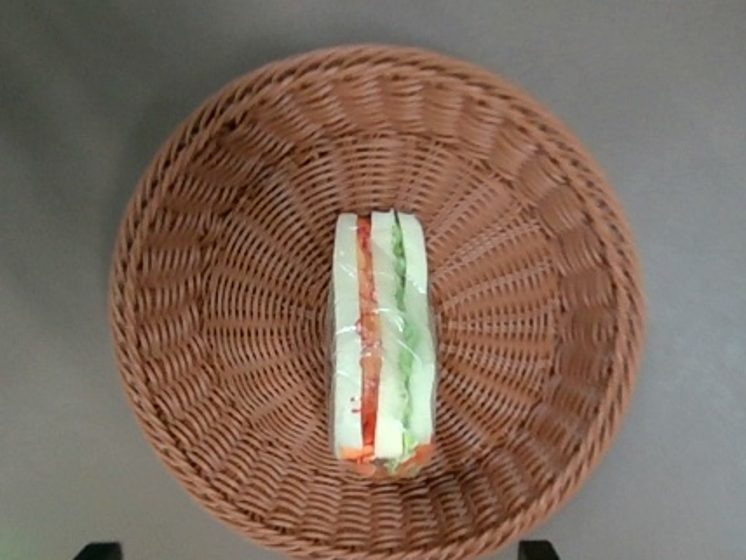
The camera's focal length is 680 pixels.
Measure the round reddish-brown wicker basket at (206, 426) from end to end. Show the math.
Physical span ≈ 28.8 cm
Edge pixels: (214, 99), (538, 520)
Span in the image = √((538 − 214)² + (520 − 99)²) = 531 px
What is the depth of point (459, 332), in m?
0.400
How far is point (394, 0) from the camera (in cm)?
37.8
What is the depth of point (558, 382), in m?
0.401
